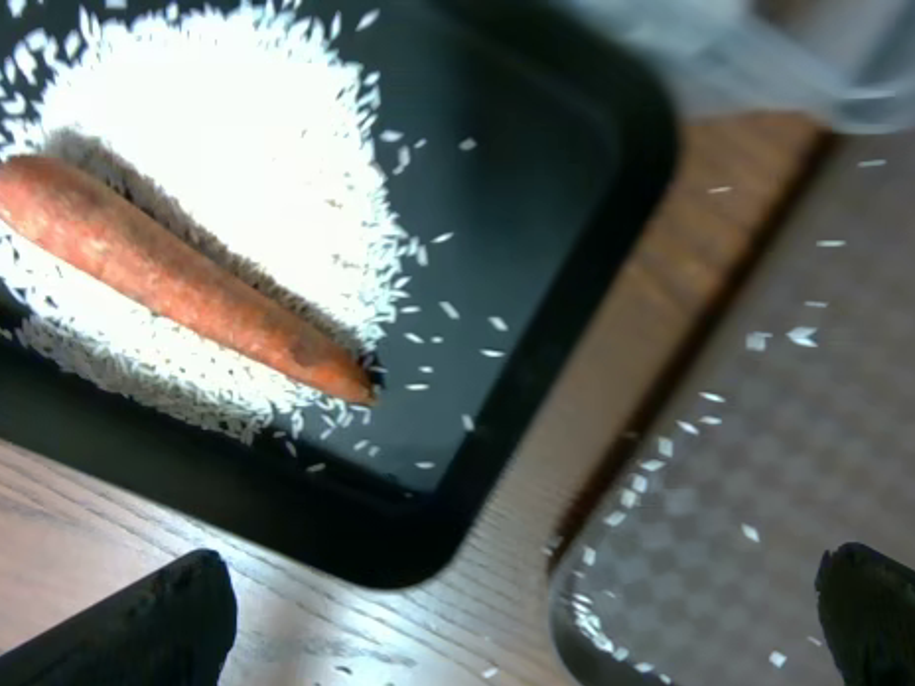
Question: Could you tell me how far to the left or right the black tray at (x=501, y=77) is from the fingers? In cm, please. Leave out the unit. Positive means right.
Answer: -0.6

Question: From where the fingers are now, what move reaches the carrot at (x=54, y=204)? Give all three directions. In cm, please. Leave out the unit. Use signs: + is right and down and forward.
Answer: (-13.5, -3.1, 11.3)

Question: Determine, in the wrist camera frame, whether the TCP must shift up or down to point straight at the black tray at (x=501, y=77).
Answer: up

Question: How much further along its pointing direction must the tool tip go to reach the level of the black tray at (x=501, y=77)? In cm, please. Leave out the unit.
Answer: 16.1

